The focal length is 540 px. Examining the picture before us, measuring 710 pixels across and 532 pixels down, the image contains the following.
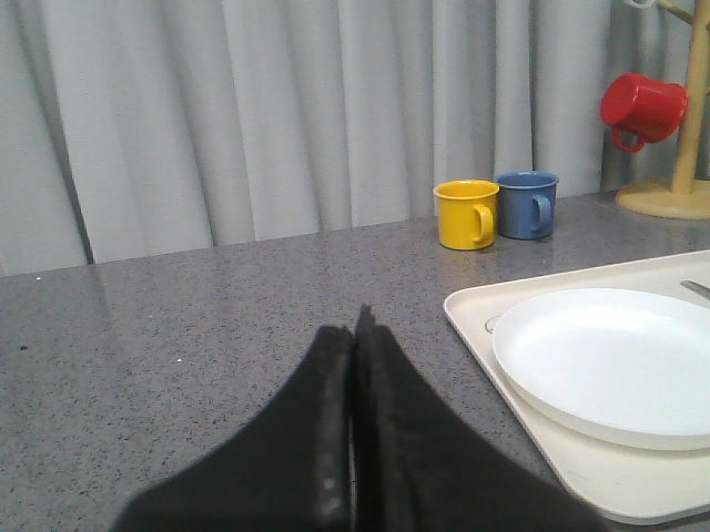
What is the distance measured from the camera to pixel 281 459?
0.221 ft

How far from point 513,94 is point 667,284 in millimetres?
342

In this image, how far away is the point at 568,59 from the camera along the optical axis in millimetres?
751

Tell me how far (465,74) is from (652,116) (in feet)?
0.78

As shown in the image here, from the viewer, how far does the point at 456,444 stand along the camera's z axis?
7.3 centimetres

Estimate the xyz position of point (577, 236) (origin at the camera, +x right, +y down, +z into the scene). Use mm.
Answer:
(273, -6, 674)

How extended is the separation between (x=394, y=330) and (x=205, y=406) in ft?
0.58

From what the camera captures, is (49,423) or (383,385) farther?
(49,423)

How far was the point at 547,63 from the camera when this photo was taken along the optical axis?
2.503 feet

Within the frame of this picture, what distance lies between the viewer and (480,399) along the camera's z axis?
394 mm

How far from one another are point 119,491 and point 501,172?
2.083ft

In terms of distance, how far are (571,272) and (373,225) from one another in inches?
12.26

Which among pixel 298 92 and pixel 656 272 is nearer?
pixel 656 272

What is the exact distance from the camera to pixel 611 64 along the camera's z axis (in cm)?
77.1

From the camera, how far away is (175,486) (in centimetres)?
6.1

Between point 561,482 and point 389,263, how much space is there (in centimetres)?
36.4

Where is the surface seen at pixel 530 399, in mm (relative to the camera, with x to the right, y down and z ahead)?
(118, 107, 369)

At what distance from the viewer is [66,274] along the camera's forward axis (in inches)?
27.93

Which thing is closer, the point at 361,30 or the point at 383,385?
the point at 383,385

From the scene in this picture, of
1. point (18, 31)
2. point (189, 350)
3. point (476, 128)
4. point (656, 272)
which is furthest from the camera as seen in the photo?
point (476, 128)

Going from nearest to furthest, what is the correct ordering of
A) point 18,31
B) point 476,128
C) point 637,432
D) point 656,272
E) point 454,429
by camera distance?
point 454,429 → point 637,432 → point 656,272 → point 18,31 → point 476,128

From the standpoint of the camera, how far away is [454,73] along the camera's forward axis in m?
0.73

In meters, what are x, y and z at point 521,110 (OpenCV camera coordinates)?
(0.233, -0.184, 0.768)
